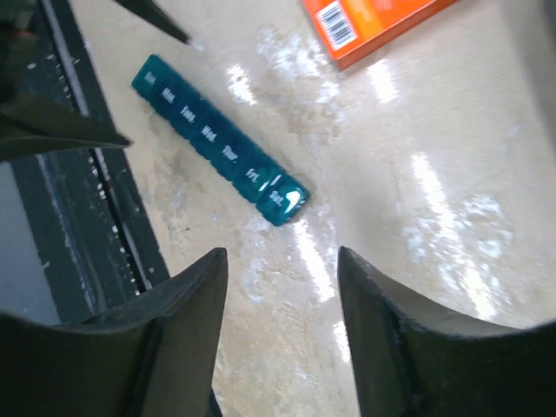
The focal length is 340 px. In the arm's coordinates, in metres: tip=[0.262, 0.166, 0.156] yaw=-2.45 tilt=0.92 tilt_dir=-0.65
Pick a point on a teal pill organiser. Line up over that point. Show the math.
Teal pill organiser: pixel (279, 195)
Going straight down, the gripper lands at: (334, 236)
Gap right in the picture ~ -0.041 m
Gap up in the picture ~ 0.034 m
Picture right, in the arm's axes = (cos(yaw), sin(yaw)) = (cos(-2.45), sin(-2.45)) = (-0.770, -0.638)
Picture up, in the arm's axes = (-sin(yaw), cos(yaw)) = (0.638, -0.770)
Move = gap right * picture right + gap up * picture up = -0.041 * (-0.770, -0.638) + 0.034 * (0.638, -0.770) = (0.053, 0.000) m
Goal = tip + move = (0.262, 0.166) + (0.053, 0.000) = (0.315, 0.166) m
Length of the move = sqrt(0.053**2 + 0.000**2) = 0.053 m
Lined up to begin with (within 0.02 m)? 0.053 >= 0.02, so no
